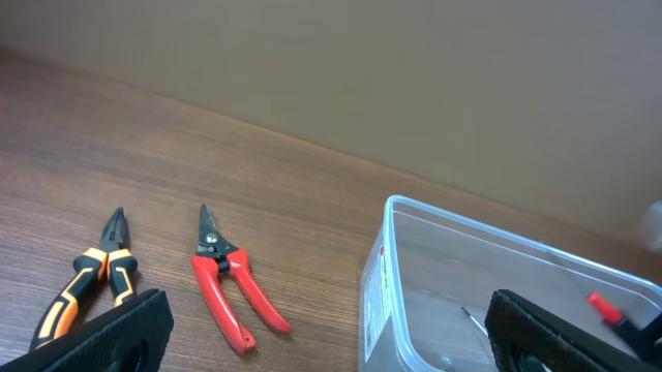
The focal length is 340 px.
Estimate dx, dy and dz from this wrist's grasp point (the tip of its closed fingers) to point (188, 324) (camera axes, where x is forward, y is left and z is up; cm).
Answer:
(16.3, 11.0, -7.3)

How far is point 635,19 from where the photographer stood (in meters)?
0.51

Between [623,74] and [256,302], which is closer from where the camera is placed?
[256,302]

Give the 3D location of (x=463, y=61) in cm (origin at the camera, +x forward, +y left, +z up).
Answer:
(54.9, -21.7, 20.7)

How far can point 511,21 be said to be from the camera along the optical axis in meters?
0.52

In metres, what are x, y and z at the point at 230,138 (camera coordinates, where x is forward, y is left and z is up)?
(0.540, 0.164, 0.078)

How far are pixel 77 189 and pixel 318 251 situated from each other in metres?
0.26

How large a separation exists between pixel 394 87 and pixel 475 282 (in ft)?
1.15

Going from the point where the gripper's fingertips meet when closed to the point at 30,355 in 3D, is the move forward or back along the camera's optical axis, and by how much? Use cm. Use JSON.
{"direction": "back", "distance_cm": 3.6}

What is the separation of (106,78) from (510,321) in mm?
704

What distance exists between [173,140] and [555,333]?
505 millimetres

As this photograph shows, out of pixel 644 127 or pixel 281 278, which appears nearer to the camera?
pixel 281 278

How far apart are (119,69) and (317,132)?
361mm

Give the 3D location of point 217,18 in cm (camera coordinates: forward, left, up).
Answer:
(53.2, 18.2, 27.0)

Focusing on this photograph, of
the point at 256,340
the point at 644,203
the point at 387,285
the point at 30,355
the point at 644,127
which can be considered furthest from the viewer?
the point at 644,203

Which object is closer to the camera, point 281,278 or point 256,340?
point 256,340

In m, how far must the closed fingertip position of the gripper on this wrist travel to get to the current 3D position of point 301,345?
0.20

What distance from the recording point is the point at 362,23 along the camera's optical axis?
527 millimetres

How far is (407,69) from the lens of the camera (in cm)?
56.0

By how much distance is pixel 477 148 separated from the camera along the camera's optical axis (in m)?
0.63

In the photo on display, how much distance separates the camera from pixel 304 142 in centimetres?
62.3

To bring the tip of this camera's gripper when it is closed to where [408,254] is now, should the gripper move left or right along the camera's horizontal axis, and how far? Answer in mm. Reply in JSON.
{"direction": "right", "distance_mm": 80}

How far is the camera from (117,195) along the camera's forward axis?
1.149 feet

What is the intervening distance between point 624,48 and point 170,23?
0.73 m

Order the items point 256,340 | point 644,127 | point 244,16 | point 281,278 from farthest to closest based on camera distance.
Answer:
point 644,127 → point 244,16 → point 281,278 → point 256,340

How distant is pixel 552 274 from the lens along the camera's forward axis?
1.140ft

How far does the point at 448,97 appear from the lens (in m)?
0.58
